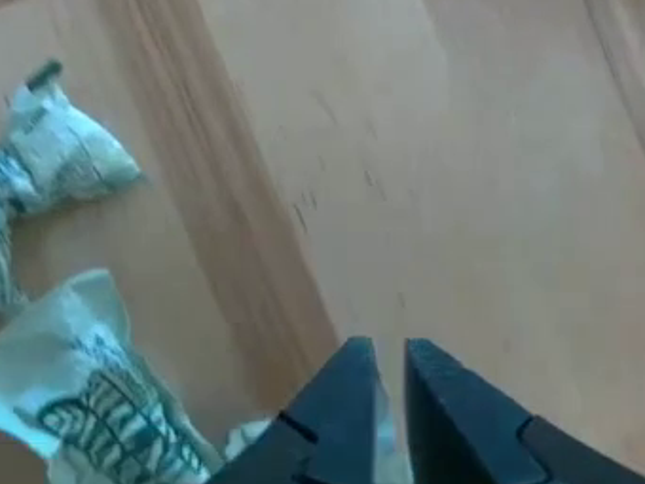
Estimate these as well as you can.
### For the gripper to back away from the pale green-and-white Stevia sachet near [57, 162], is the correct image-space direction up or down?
down

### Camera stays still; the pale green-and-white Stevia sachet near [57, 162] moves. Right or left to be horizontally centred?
right

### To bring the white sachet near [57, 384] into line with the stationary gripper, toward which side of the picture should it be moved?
right

